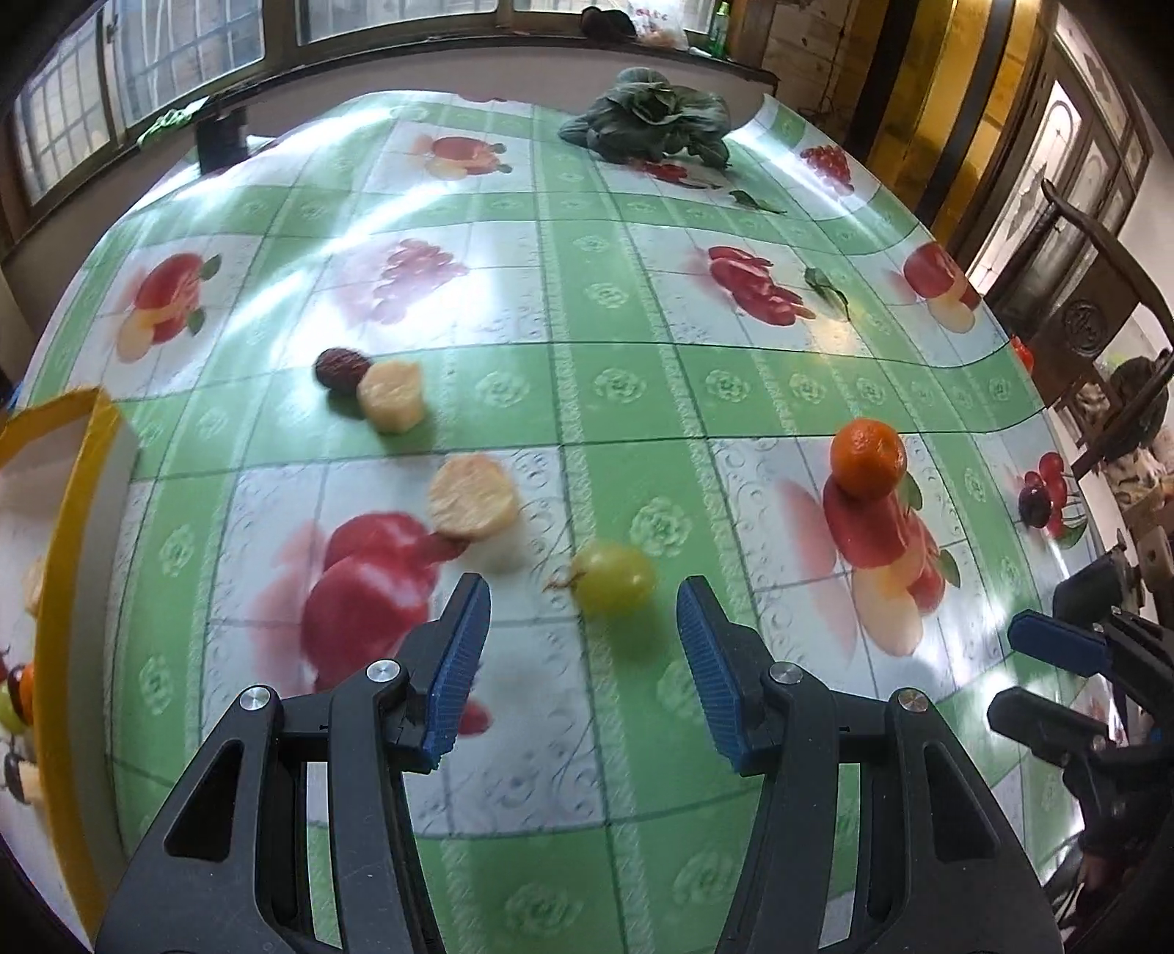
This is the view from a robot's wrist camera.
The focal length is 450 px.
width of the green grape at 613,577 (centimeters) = 2.6
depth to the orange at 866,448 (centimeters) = 15.9
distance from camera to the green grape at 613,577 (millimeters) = 133
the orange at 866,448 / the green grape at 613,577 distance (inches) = 4.6
